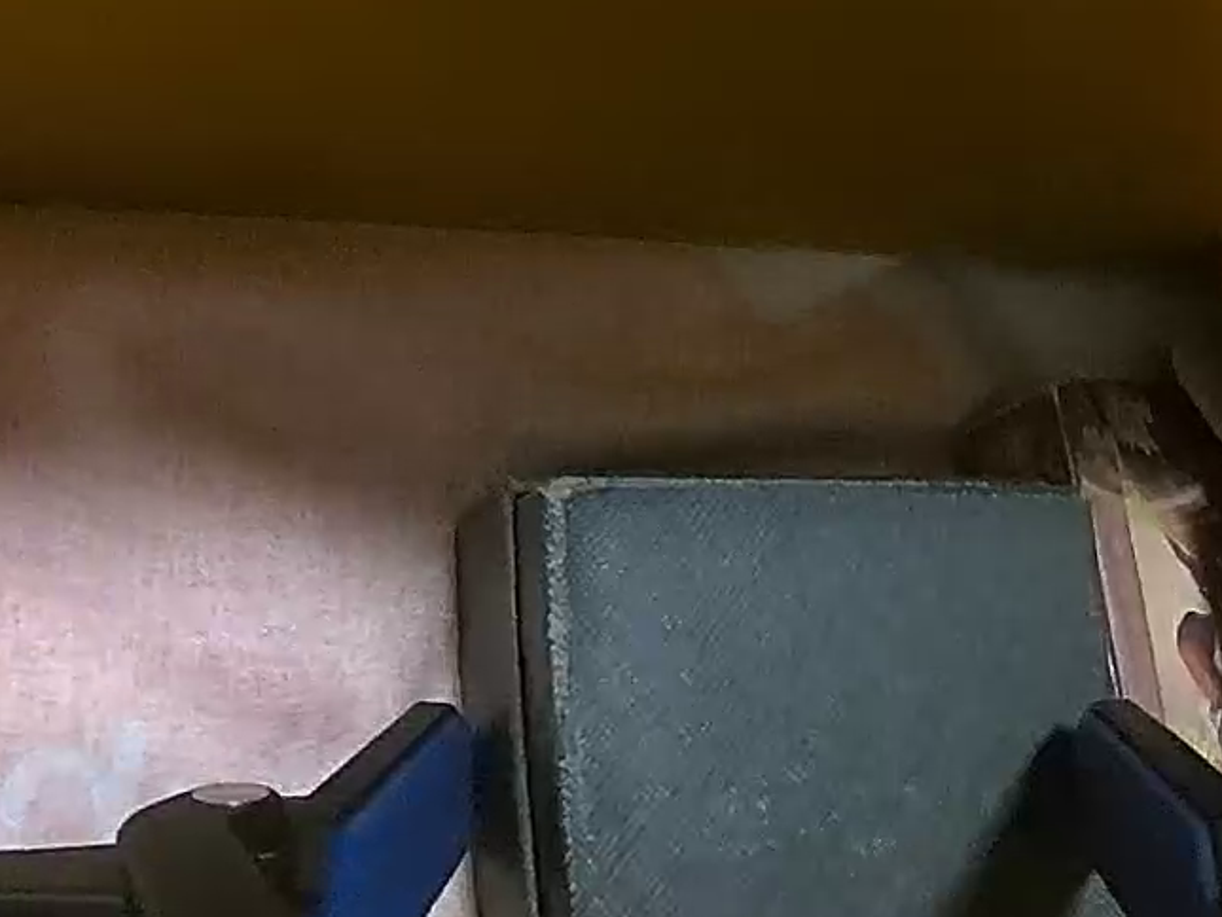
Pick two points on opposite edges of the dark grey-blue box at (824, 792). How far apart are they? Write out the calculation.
Physical size ≈ 5.4 cm
Edge pixels: (493, 817), (1033, 777)
Size in pixels = √((1033 - 493)² + (817 - 777)²) = 541 px
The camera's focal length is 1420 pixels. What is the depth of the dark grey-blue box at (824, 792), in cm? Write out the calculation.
Depth = focal length · physical size / size in pixels = 1420 · 5.4 / 541 = 14.2 cm
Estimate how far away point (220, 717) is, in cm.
13.4
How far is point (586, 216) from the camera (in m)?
0.16
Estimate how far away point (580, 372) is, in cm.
16.0
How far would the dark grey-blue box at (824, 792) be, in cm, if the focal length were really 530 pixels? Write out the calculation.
Depth = focal length · physical size / size in pixels = 530 · 5.4 / 541 = 5.3 cm
